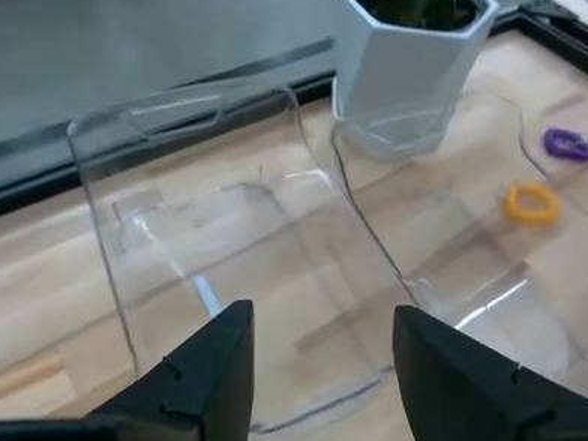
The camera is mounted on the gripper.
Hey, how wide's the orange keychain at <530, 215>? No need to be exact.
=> 0.06 meters
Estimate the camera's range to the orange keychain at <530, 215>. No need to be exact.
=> 0.46 meters
